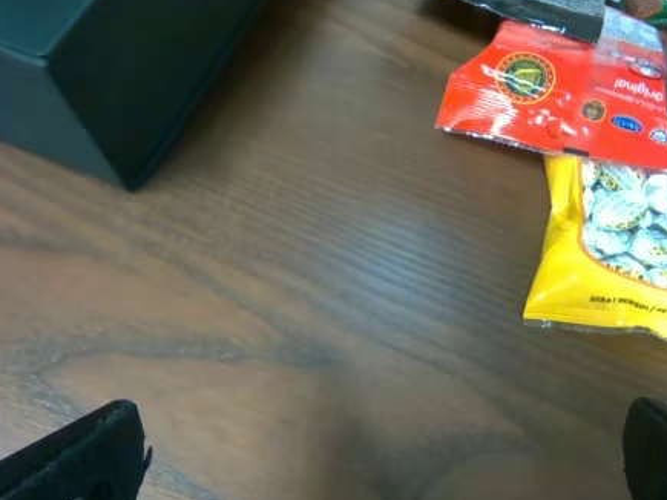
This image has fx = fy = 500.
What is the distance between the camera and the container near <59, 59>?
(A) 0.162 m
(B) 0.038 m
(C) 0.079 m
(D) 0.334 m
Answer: A
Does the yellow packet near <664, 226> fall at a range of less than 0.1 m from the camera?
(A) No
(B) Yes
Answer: A
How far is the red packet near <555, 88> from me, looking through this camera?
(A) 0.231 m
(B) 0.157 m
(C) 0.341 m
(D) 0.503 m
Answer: A
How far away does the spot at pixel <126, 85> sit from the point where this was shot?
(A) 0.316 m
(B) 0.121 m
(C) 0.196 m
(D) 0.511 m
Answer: C
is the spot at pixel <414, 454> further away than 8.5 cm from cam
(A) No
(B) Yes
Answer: B
